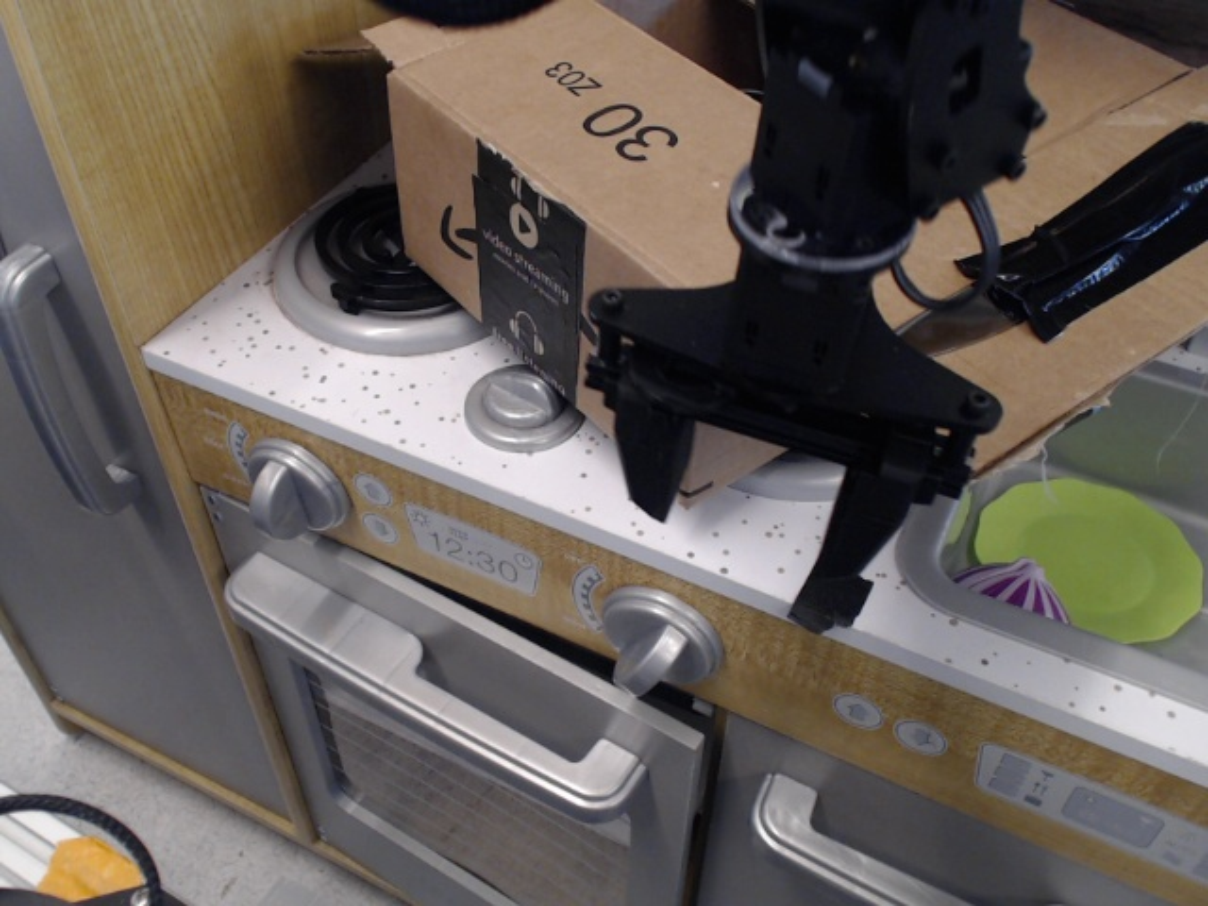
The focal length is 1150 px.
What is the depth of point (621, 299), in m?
0.288
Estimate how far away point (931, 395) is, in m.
0.271
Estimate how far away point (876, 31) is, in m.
0.190
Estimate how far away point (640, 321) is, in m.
0.283
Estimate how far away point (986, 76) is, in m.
0.207
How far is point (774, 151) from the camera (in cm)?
23.3
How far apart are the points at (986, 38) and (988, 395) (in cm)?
9.6
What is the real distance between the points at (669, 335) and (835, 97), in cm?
8.3
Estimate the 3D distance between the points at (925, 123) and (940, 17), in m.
0.022
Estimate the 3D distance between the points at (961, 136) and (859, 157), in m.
0.020
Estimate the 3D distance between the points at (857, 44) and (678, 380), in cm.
10.0
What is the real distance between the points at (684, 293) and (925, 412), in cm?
6.7
